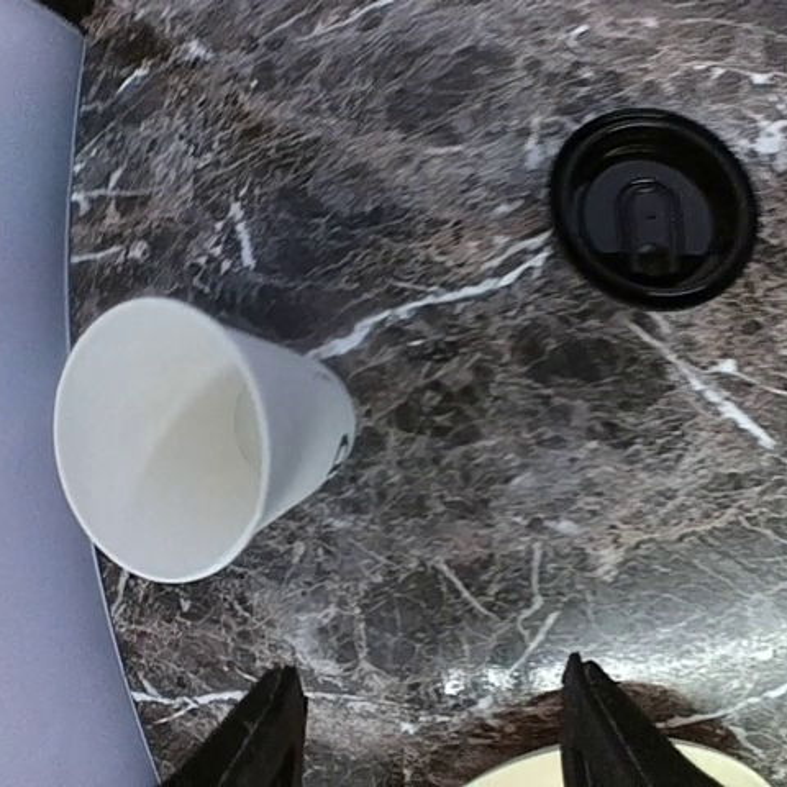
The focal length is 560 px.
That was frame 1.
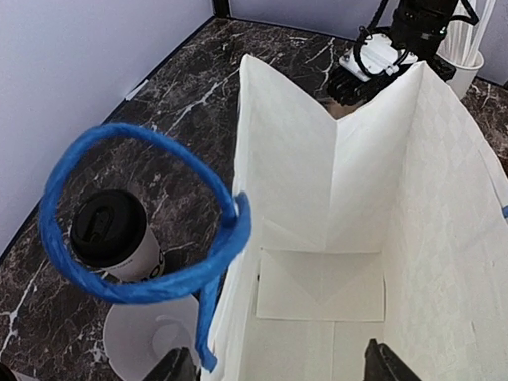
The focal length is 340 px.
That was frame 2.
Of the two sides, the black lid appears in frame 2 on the left.
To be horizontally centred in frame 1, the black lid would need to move left.
